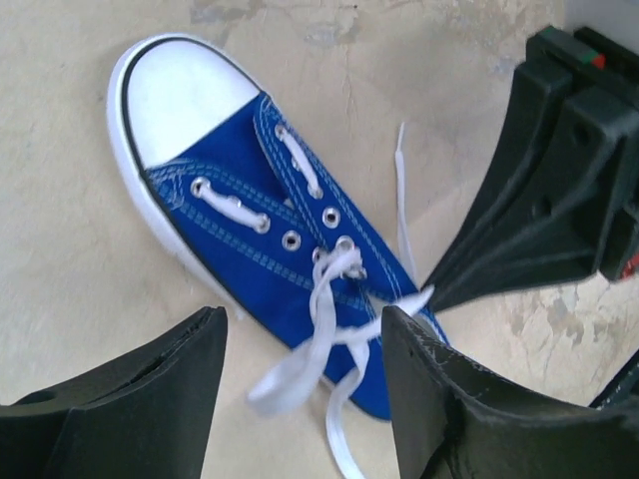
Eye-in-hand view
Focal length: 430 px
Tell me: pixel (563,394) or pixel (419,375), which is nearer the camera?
Pixel (419,375)

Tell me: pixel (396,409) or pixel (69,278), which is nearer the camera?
Pixel (396,409)

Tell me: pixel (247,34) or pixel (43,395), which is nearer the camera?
Pixel (43,395)

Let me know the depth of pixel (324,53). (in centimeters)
27.7 cm

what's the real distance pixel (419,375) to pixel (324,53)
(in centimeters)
24.0 cm

